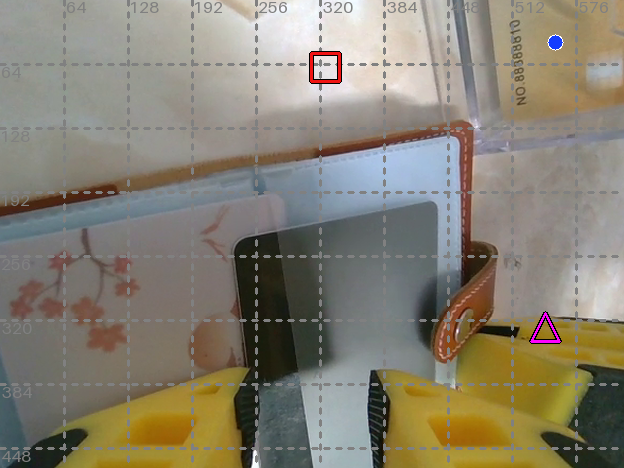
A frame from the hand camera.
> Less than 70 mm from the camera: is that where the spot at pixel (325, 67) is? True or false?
False
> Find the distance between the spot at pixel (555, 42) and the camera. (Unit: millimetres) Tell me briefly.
Around 120 mm.
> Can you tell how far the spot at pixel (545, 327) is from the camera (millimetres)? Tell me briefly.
Somewhere near 138 mm.
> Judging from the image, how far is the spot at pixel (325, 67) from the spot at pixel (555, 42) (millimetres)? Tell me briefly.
About 70 mm, straight-line.
